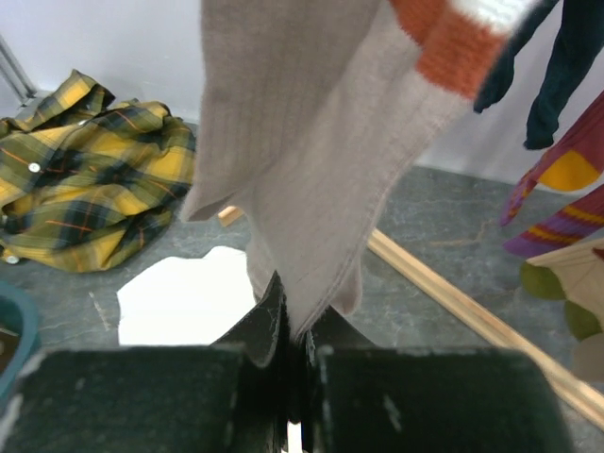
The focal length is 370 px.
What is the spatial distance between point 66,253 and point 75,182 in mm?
112

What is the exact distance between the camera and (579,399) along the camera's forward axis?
428 millimetres

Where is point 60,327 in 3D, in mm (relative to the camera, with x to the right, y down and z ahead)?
(-316, 132, 481)

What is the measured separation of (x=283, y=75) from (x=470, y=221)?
1.864 feet

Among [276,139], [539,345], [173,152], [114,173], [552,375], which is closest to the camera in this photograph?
[276,139]

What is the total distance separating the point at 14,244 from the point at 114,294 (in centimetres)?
13.6

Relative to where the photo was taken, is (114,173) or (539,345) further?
(114,173)

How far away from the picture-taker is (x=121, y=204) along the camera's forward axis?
534 mm

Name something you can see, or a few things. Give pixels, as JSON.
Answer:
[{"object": "orange-and-white striped cuff", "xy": [461, 49]}]

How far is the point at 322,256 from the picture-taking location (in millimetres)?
97

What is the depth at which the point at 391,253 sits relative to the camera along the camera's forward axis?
1.731 feet

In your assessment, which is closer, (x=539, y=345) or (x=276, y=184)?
(x=276, y=184)

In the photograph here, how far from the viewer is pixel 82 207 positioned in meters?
0.499

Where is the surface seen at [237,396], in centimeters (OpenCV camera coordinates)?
(-0.6, 1.7, 3.6)

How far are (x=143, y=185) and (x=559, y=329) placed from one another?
2.061 ft

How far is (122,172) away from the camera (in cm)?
56.4

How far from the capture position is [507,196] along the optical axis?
63.4 centimetres

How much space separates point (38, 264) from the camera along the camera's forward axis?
0.533 metres
